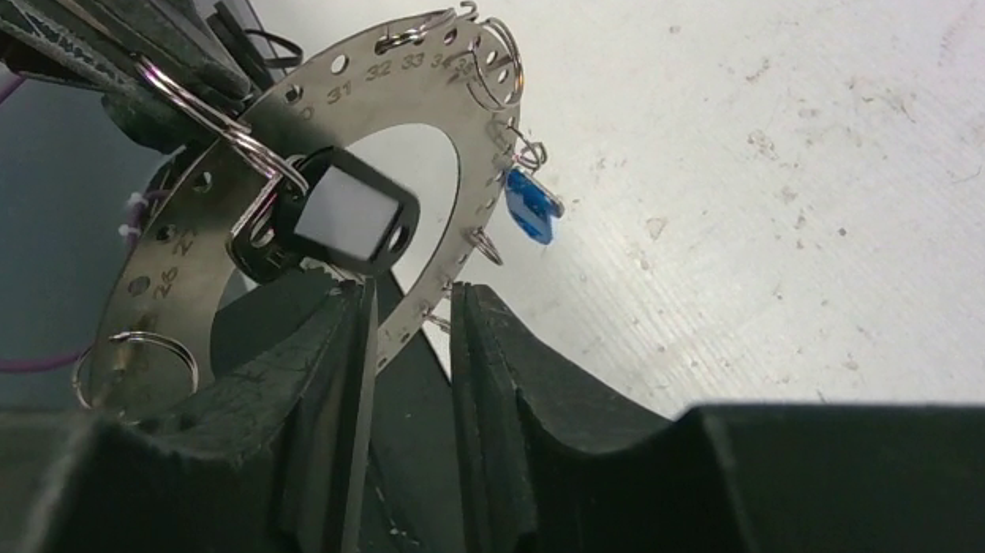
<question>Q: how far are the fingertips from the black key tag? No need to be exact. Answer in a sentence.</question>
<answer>The straight-line distance between the gripper tips and the black key tag is 1 in.</answer>
